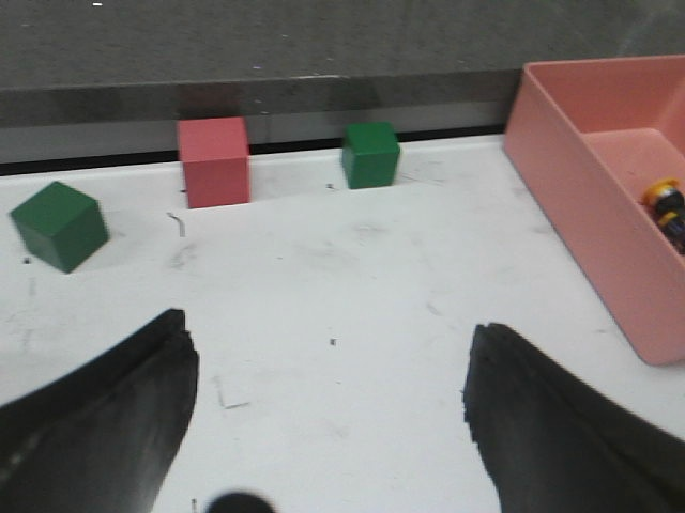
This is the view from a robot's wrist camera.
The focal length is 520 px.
Query: Which of the image's two halves, right or left, should you print if you want the part of the salmon plastic bin at (595, 127) out of the print?
[A] left
[B] right
Result: A
Query: For the red cube at (212, 144) to be deleted by the crop, which half of the frame should be trimmed off, right or left?
[A] right
[B] left
Result: B
Query: If I pad the canvas so the salmon plastic bin at (595, 127) ends up centred, which side needs the extra padding, right or left?
[A] right
[B] left
Result: A
